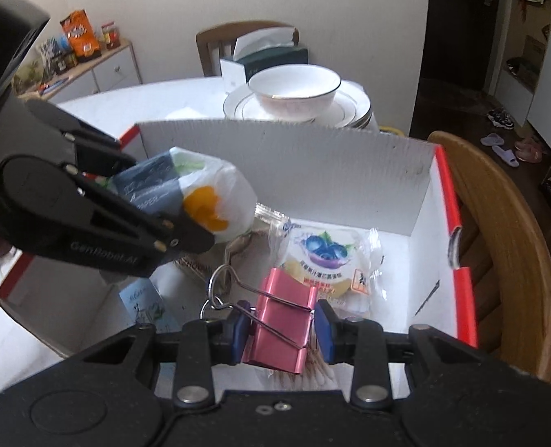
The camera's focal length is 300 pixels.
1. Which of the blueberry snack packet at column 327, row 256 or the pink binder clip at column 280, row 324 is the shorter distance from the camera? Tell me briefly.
The pink binder clip sits closer.
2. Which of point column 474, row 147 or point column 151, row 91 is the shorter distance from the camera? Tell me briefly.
Point column 474, row 147 sits closer.
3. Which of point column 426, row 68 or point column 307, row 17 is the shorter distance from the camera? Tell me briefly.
Point column 307, row 17 sits closer.
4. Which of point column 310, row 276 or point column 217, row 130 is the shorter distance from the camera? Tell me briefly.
Point column 310, row 276 sits closer.
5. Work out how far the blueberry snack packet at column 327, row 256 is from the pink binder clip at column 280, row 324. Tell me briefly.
~94 millimeters
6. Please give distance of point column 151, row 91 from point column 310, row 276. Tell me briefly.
It comes to 624 millimeters.
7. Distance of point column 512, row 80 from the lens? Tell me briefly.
1772 millimeters.
